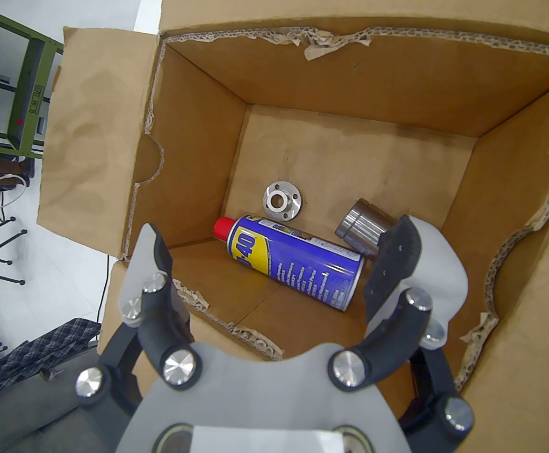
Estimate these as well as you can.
Say the depth of the point at (424,369). Report lengths in centimetres.
approx. 7.3 cm
How far is the point at (248,188) beyond the open cardboard box at pixel (357,92) as seen from the camera, in centimetres?
approx. 14.1 cm
Depth to the point at (440,62), please. Report lengths in centimetres.
approx. 12.2 cm
Checking: how far is the point at (137,197) from my camera right now, in centimetres?
approx. 22.9 cm
